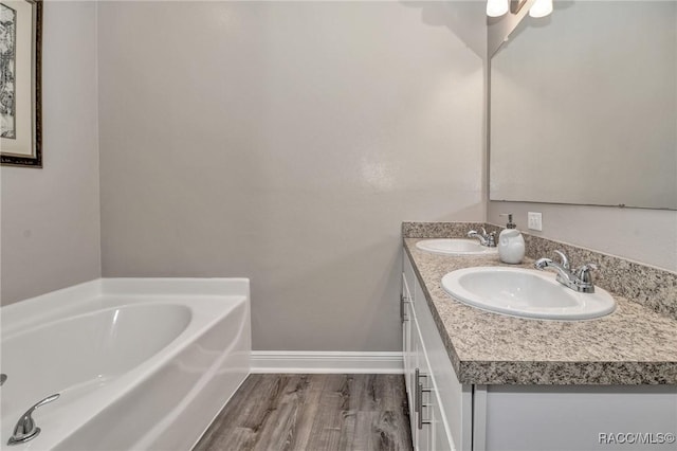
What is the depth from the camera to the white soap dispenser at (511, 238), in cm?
127.9
